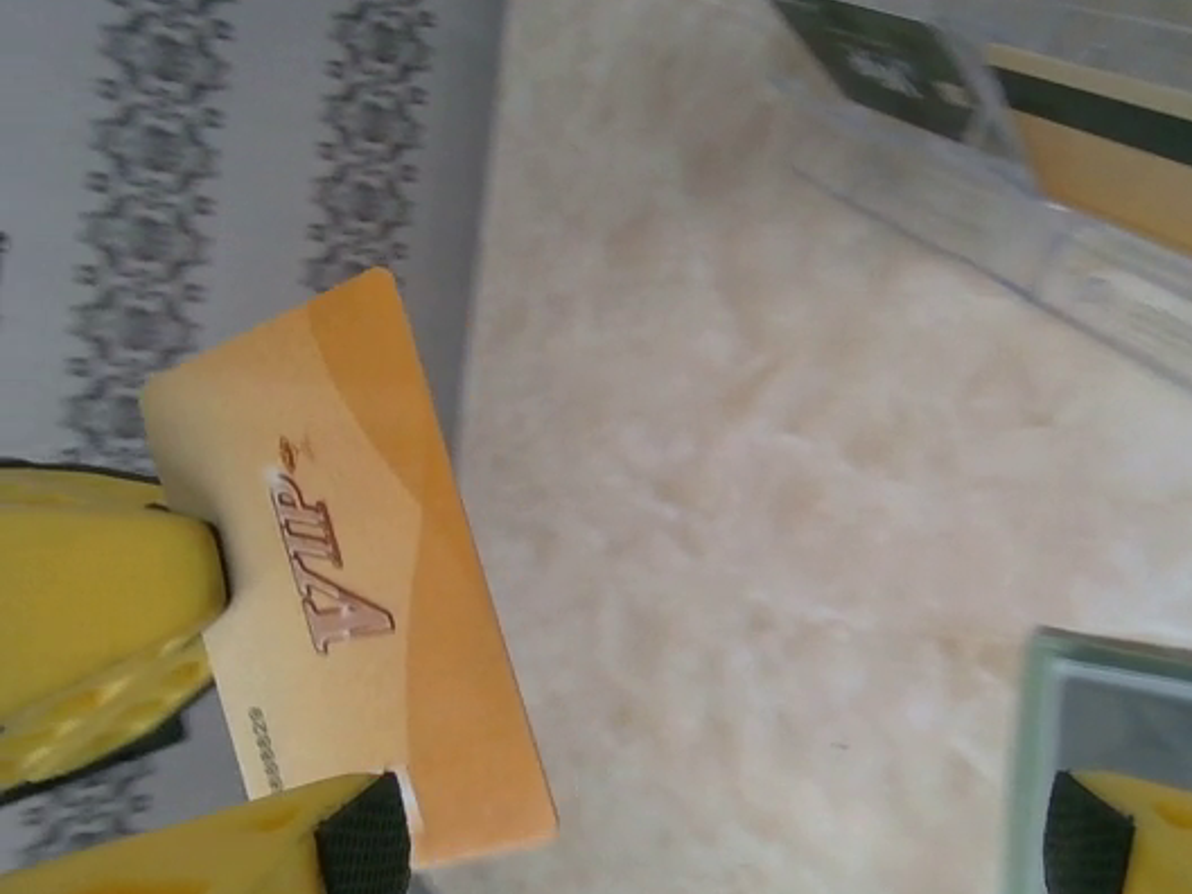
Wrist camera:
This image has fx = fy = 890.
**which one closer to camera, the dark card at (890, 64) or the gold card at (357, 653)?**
The gold card.

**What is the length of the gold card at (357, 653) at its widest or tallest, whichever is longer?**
0.083 m.

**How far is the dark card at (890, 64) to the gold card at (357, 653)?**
0.212 m.

